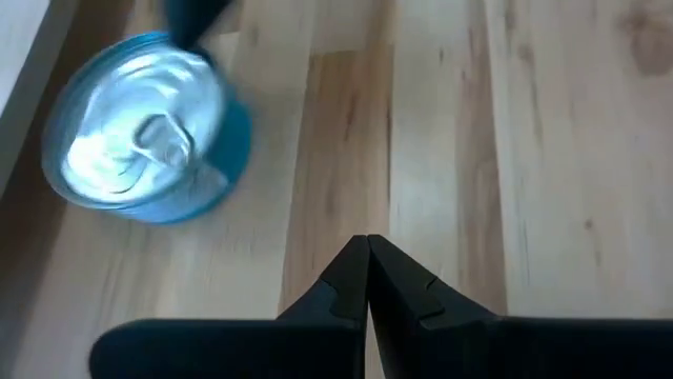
what is distance between pixel column 390, row 187 and the can located at column 148, row 126
Report lengths in cm.
10.4 cm

Compare the depth of the can located at column 148, row 126 and pixel column 413, row 326. Which is farther?
the can located at column 148, row 126

How far away does pixel column 605, row 218 sit from the point where this was shot in cm?
12.7 cm

